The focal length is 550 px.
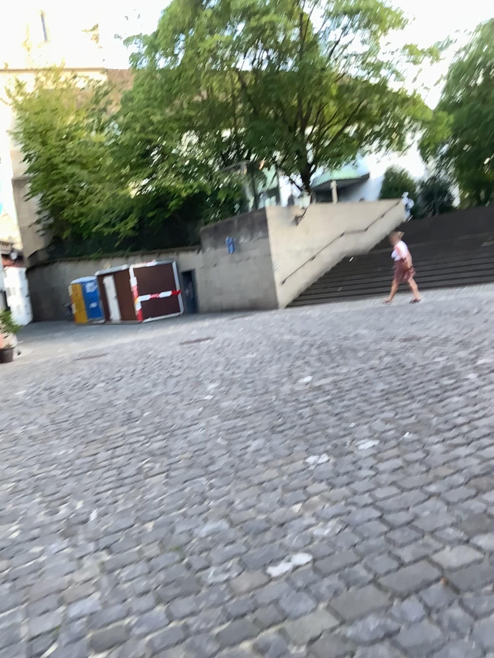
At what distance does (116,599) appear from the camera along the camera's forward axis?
2254 millimetres

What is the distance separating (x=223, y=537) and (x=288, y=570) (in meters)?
0.46

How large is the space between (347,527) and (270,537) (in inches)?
14.1

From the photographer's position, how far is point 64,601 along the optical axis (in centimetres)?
230

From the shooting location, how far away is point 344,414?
425 cm

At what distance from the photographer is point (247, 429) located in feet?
14.0

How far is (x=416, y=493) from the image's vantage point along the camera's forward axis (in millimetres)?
2717

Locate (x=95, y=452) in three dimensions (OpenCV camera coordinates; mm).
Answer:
(-1176, 1020, 4289)

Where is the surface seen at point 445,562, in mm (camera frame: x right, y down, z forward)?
(768, 931, 2119)

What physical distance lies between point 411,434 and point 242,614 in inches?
75.1

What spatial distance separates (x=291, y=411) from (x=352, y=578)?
247 centimetres

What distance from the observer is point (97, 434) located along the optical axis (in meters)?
4.80

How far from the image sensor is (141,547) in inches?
104

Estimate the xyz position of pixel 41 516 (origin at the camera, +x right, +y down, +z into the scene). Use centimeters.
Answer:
(-120, 114, 321)

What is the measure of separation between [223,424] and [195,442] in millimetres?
424

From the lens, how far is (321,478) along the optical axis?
3096 mm

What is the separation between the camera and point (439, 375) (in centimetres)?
491
